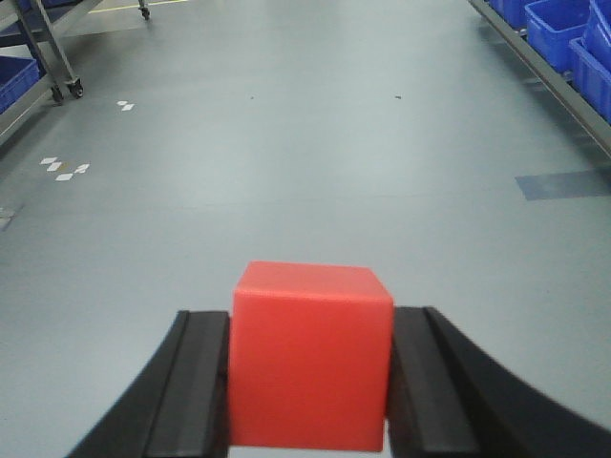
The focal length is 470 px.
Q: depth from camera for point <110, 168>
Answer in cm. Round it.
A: About 206 cm
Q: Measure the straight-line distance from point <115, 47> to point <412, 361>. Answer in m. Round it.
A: About 3.73 m
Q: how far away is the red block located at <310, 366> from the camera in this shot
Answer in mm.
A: About 121 mm
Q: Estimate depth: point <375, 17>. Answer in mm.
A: About 3083 mm
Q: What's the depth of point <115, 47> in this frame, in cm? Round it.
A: About 337 cm
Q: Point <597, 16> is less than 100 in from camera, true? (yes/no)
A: Yes
